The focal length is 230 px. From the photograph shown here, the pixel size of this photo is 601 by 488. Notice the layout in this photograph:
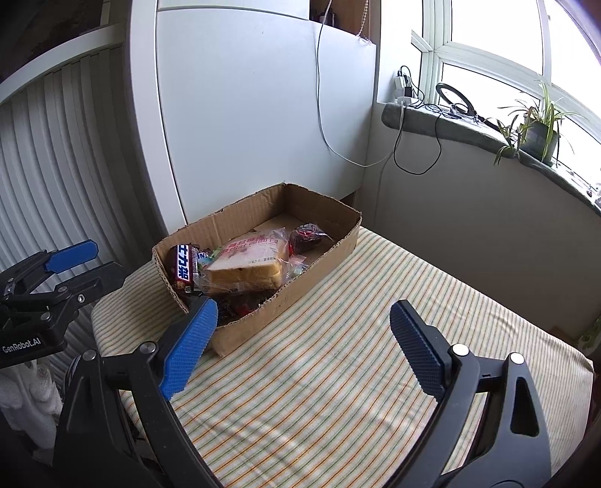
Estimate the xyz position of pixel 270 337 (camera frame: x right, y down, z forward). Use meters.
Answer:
(-0.034, 0.110, 0.236)

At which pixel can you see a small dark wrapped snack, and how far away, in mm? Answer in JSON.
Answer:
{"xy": [308, 234], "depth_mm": 322}

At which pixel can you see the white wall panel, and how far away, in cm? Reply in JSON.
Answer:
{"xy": [262, 124], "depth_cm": 39.0}

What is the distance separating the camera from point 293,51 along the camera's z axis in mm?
343

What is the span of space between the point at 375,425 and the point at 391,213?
2.239 ft

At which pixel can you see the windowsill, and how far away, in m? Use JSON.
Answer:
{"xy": [431, 127], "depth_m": 0.528}

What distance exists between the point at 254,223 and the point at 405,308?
0.321 m

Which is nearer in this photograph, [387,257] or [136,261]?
[387,257]

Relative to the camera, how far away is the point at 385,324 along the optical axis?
251mm

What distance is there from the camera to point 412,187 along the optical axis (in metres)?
0.650

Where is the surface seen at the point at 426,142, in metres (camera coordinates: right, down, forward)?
(0.361, -0.275, 0.559)

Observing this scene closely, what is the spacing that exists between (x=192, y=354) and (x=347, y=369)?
0.183 metres

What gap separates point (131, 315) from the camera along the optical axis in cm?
23.8

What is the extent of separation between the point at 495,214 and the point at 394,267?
0.453 m

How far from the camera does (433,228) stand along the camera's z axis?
2.132 feet

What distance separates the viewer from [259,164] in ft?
1.410

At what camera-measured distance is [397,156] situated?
2.114 feet

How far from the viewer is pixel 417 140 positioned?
57.6 cm

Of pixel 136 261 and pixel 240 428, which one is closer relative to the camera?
pixel 240 428

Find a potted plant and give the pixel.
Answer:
(541,131)

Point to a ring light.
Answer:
(456, 100)

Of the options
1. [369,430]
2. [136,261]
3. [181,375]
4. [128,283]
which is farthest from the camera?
[136,261]
